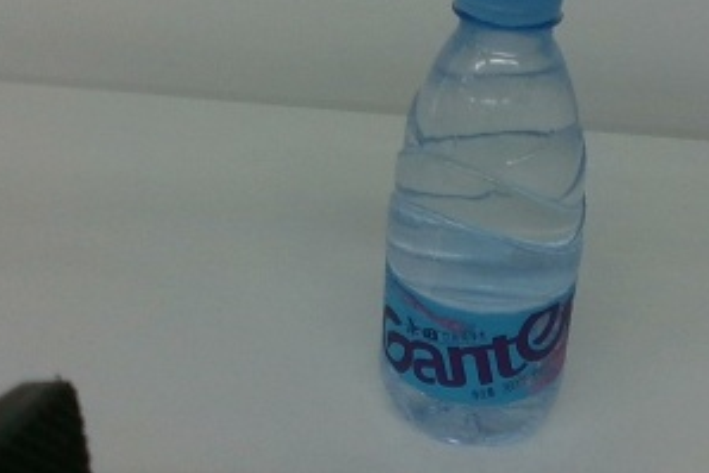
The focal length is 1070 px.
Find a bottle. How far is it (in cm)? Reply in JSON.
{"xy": [486, 200], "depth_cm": 32.9}
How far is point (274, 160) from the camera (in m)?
0.556
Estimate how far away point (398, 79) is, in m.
0.639
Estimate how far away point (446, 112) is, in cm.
32.2
